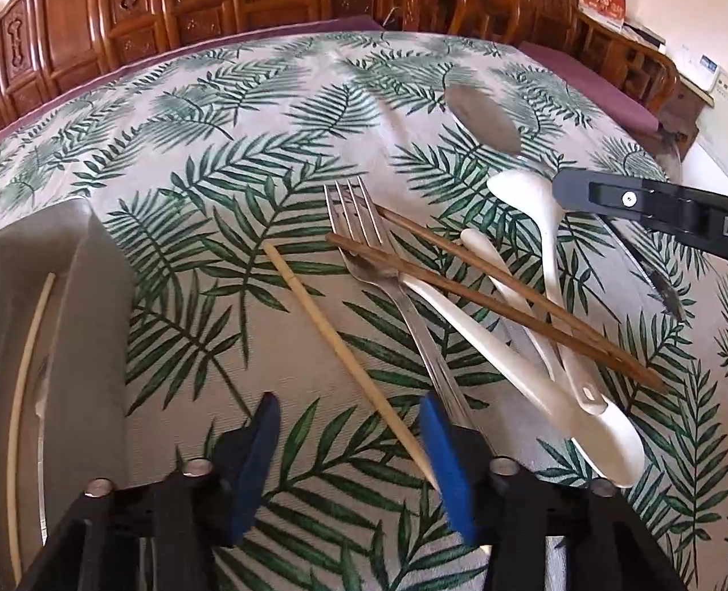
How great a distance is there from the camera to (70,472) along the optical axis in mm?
75

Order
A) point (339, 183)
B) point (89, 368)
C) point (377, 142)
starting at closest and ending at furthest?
point (89, 368)
point (339, 183)
point (377, 142)

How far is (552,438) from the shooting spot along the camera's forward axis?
13.3 centimetres

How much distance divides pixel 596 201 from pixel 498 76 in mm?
357

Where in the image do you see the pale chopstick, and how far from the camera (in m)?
(347,352), 0.149 m

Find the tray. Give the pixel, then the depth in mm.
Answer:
(90,290), 116 mm

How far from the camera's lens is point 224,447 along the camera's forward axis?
0.262 feet

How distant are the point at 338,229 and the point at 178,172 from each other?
137 mm

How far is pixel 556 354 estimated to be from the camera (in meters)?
0.152

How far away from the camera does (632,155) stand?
30.2 centimetres

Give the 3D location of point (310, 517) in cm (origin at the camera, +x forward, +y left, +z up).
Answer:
(11.2, 2.0, -8.4)

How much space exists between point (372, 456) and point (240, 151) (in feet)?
0.728

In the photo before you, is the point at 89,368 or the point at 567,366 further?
the point at 567,366

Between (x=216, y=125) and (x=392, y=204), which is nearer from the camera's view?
(x=392, y=204)

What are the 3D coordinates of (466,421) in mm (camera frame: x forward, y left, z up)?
(136, -44, -53)

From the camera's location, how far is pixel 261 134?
24.7cm

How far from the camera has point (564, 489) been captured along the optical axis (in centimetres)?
6.8

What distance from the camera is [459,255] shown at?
17.8cm

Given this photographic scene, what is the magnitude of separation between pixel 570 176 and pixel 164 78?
0.470 meters
